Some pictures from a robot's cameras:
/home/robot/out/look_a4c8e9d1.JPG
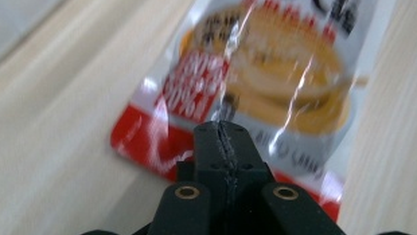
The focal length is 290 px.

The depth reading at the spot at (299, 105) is 11.9 cm.
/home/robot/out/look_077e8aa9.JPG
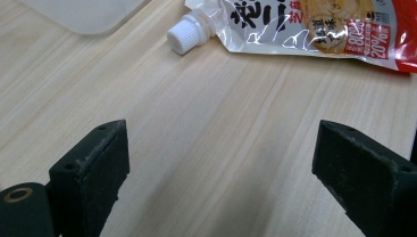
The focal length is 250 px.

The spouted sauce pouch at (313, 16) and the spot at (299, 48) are 2.3 cm apart.
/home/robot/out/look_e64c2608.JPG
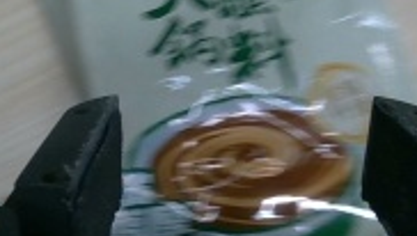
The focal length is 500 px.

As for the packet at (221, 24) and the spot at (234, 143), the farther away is the packet at (221, 24).
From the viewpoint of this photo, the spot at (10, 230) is 6.5 cm away.
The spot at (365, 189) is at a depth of 10.7 cm.
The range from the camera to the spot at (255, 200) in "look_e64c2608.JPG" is 13.9 cm.
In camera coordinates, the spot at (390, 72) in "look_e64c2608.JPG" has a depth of 17.3 cm.
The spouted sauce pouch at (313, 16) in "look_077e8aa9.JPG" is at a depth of 16.1 cm.
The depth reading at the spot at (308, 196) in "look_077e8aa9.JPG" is 12.5 cm.
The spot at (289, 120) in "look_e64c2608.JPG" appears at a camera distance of 15.4 cm.
